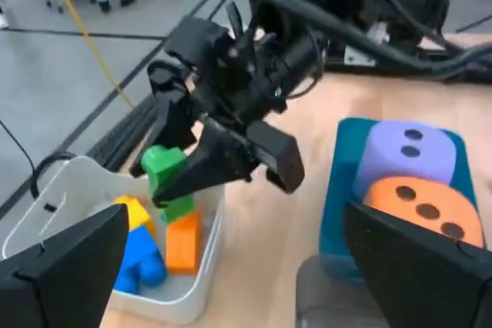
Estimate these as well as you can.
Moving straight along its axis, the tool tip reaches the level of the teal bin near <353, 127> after 26 centimeters.
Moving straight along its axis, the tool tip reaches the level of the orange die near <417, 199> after 14 centimeters.
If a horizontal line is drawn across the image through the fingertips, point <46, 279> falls below it.
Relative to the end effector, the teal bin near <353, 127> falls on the right.
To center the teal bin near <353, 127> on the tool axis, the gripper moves 16 centimeters to the right and 3 centimeters down.
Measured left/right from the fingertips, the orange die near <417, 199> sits 17 centimeters to the right.
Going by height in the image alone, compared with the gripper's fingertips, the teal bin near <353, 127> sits higher.
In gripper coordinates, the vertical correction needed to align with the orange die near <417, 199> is 7 centimeters down.
